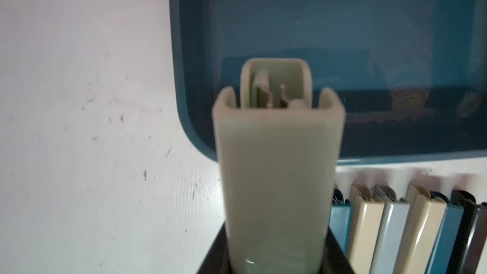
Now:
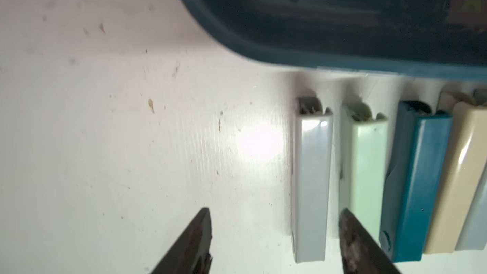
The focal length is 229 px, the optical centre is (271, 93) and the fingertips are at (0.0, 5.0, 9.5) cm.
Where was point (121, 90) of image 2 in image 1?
[125, 162]
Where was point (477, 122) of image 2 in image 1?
[366, 213]
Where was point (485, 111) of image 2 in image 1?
[372, 204]
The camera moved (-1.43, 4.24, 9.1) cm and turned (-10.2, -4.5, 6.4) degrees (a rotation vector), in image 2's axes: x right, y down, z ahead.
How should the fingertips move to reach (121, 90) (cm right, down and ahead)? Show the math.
Same point in image 1: (125, 162)
Lens distortion: small, but non-square pixels can throw off triangulation
Estimated depth ≈ 18.1 cm
Right of the camera = (x − centre x) × depth ÷ focal length = (121 − 271) × 18.1 ÷ 229 = -11.9 cm
Down from the camera = (y − centre y) × depth ÷ focal length = (90 − 93) × 18.1 ÷ 229 = -0.2 cm
From the fingertips = (right, down, depth) − fingertips = (-11.9, -0.2, 18.1) − (0.0, 5.0, 9.5) = (-11.9, -5.2, 8.6) cm
Between the fingers? no
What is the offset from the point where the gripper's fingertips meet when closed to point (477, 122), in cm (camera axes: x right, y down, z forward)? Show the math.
Same point in image 1: (366, 213)
Lens distortion: small
Corrected for the turn = (366, 213) rotated by (10.2, 4.5, -6.4) degrees = (391, 157)
Disparity in x = 391 − 477 = -86 px
Pixels from centre = 391 − 271 = 120 px
Depth = (focal length × move right − pixels from centre × move ahead) ÷ disparity = (229 × (-1.43) − 120 × 9.1) ÷ (-86) = (-327.47 − 1092) ÷ (-86) = -1419.47 ÷ (-86) = 16.5 cm
Right of the camera = (x − centre x) × depth ÷ focal length = (477 − 271) × 16.5 ÷ 229 = 14.8 cm
Down from the camera = (y − centre y) × depth ÷ focal length = (122 − 93) × 16.5 ÷ 229 = 2.1 cm
From the fingertips = (right, down, depth) − fingertips = (14.8, 2.1, 16.5) − (0.0, 5.0, 9.5) = (14.8, -2.9, 7.0) cm
Between the fingers? no
